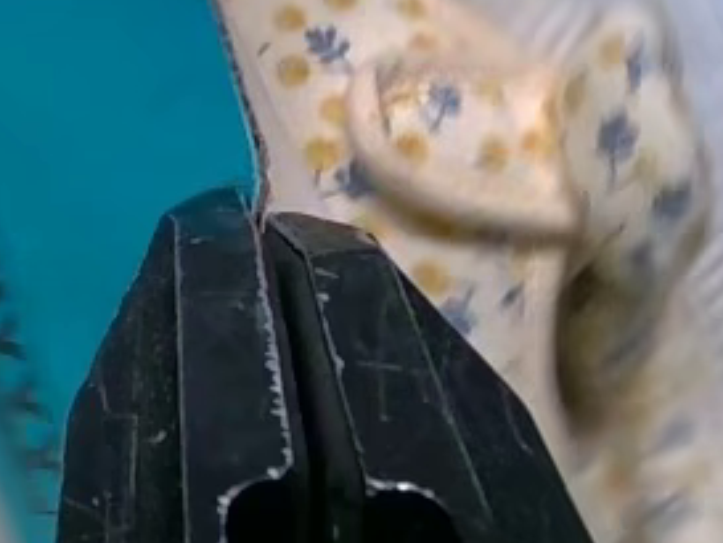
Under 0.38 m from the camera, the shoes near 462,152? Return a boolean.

true

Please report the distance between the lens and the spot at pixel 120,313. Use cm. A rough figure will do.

That's 7 cm.

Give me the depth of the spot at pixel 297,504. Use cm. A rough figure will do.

6 cm.

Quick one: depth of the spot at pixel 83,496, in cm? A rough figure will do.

Maybe 6 cm.

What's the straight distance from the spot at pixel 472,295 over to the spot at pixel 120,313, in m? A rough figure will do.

approx 0.11 m

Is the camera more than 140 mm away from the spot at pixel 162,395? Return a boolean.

false

